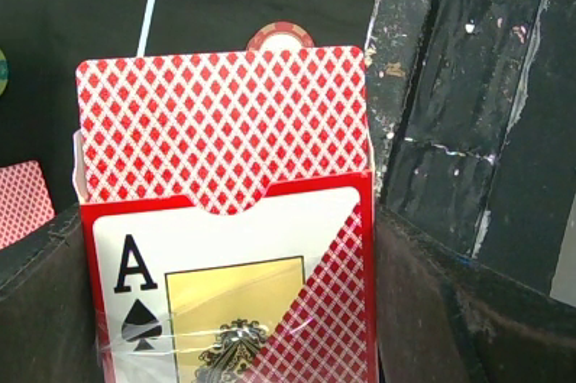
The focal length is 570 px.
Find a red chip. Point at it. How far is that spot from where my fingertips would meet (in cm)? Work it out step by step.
Where the fingertips would meet: pixel (236, 214), depth ≈ 14.9 cm
Red chip: pixel (281, 35), depth ≈ 33.1 cm
Ahead = object depth - fingertip depth = 33.1 - 14.9 = 18.2 cm
Right of the fingertips ≈ 2.4 cm
Down from the fingertips ≈ -8.2 cm
Distance = √(ahead² + right² + down²) = √(18.2² + 2.4² + (-8.2)²) = 20.1 cm
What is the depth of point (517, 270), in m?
0.361
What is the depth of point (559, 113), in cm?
35.5
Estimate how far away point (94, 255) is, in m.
0.127
